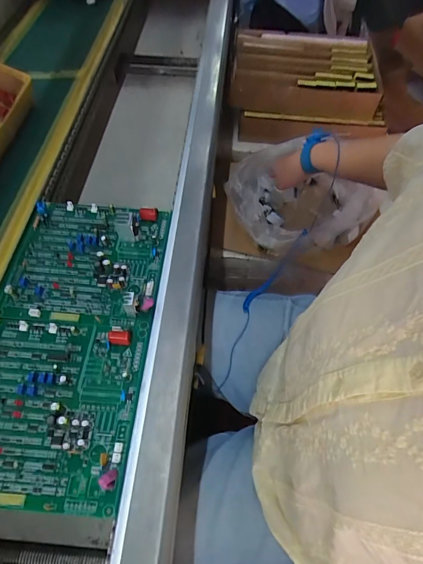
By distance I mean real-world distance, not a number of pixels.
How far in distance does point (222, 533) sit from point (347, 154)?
1.768 feet

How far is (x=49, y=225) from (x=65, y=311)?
13.2 centimetres

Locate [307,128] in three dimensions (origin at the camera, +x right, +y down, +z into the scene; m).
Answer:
(0.242, -0.388, 0.905)

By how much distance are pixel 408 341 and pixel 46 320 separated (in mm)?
363

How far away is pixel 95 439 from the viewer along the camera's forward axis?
1.138ft

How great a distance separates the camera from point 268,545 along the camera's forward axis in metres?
0.414

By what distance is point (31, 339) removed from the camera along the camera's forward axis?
0.397m

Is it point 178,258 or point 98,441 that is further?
point 178,258

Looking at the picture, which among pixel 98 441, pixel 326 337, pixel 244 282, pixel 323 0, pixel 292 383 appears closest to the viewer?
pixel 326 337

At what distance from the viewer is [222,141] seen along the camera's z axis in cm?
90.1

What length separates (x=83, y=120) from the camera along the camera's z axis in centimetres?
62.9

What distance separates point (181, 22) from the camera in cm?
108.8

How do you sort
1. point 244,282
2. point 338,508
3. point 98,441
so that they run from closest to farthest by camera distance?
1. point 338,508
2. point 98,441
3. point 244,282

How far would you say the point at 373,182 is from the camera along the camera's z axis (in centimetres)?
54.0

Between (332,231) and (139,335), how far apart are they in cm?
42.5

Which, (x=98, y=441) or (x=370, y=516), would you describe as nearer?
(x=370, y=516)

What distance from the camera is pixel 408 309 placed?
0.791 feet

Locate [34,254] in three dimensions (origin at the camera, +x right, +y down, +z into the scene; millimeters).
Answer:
(-224, -34, 454)

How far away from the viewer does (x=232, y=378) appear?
55.5 cm

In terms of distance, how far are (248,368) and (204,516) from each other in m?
0.198

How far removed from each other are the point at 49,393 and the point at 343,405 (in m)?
0.284

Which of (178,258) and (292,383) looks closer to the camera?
(292,383)

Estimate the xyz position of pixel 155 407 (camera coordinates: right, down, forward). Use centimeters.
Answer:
(-5.5, 12.2, 34.9)
